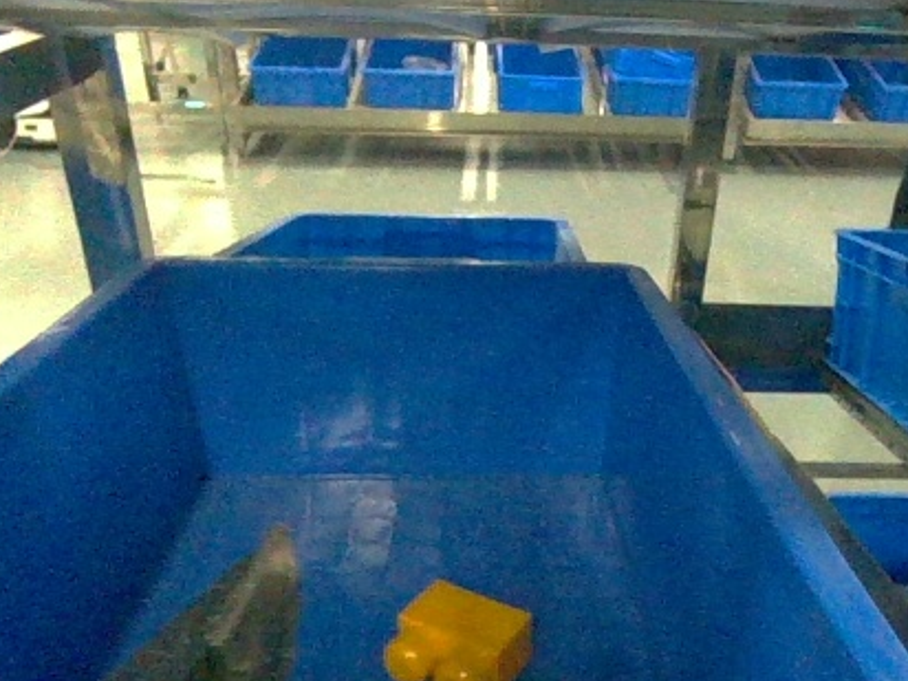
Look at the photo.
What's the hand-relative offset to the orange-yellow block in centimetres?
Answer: 5 left, 28 down, 26 forward
